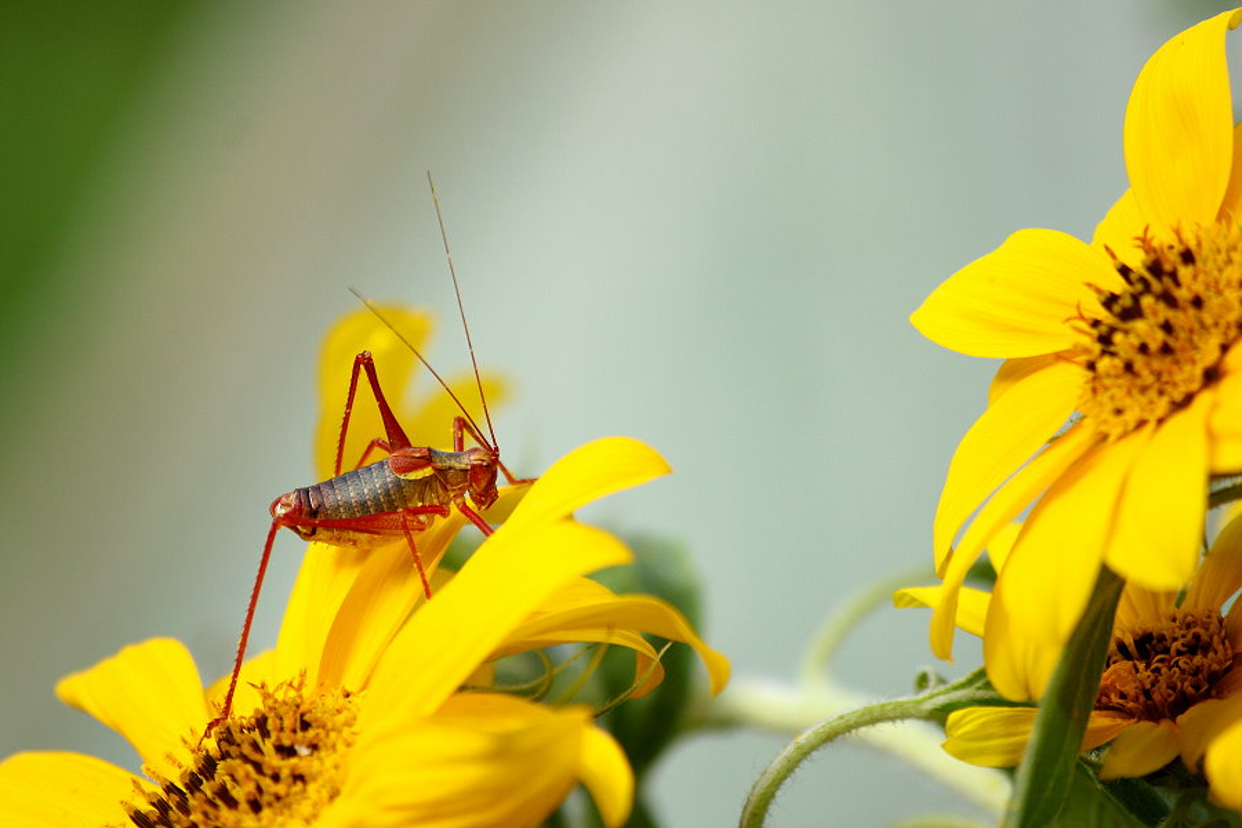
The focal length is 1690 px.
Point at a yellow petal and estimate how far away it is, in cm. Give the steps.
Pixel: (480, 612)
Edges: (359, 719), (585, 526)
Span in the image = √((585 - 359)² + (719 - 526)²) = 297 px
Physical span ≈ 2.6 cm
Depth = focal length × physical span / span in the image = 1690 × 2.6 / 297 = 14.8 cm
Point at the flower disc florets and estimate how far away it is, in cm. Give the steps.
Pixel: (1165, 665)
Edges: (1096, 704), (1227, 632)
Span in the image = √((1227 - 1096)² + (704 - 632)²) = 149 px
Physical span ≈ 1.4 cm
Depth = focal length × physical span / span in the image = 1690 × 1.4 / 149 = 15.9 cm
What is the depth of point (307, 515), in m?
0.185
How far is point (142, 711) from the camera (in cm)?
18.2
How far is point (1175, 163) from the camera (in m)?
0.158
